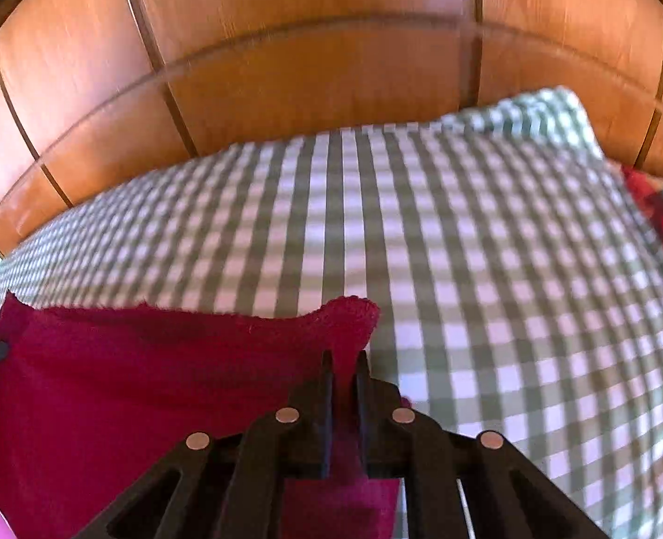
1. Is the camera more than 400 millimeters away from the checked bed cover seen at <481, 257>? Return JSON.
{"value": false}
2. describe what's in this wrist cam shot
A black two-jaw gripper is at the edge of a dark red cloth, with a checked fabric surface and a curved wooden panel behind it.
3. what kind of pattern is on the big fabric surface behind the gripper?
It has a green-grey and white checked pattern.
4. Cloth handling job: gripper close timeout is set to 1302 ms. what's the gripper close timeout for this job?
The gripper close timeout is 1302 ms.
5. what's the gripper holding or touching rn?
the edge of a dark red cloth
